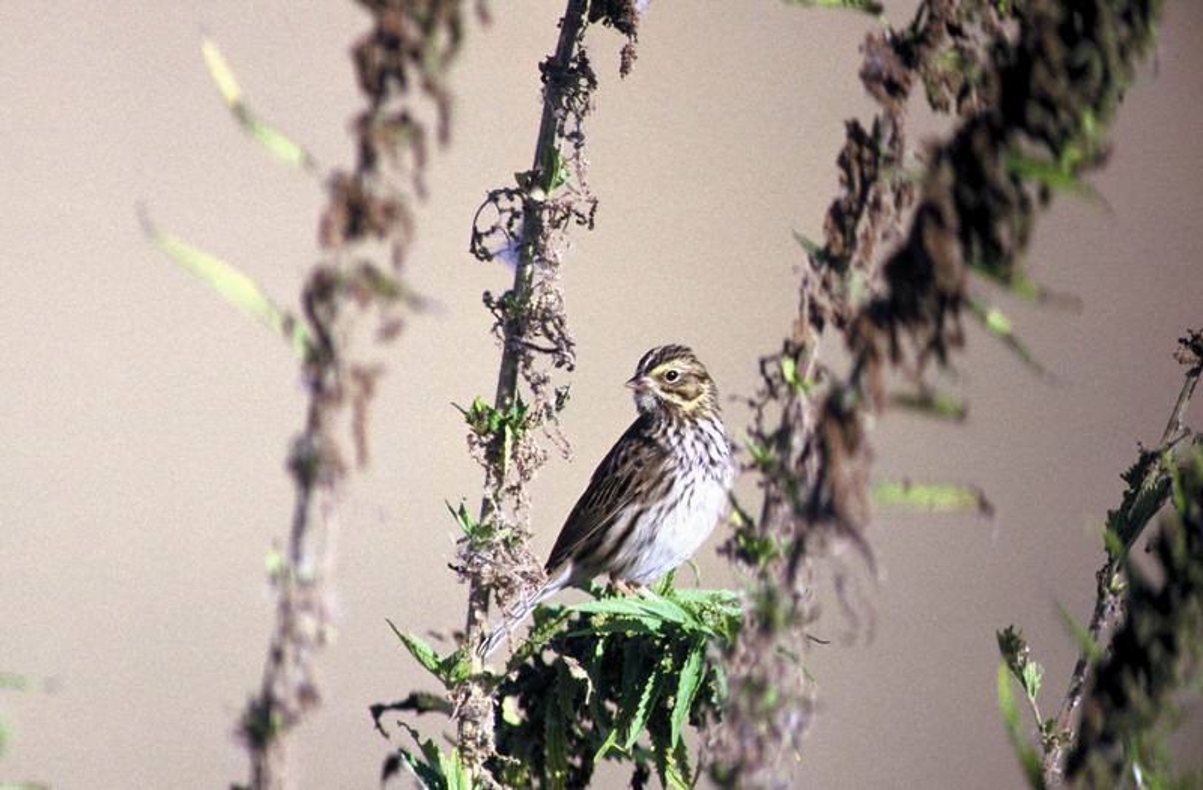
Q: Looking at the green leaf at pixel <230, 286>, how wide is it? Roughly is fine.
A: approximately 1 centimetre
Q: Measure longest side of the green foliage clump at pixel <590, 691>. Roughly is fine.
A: approximately 18 centimetres
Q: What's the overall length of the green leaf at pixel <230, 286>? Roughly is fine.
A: approximately 7 centimetres
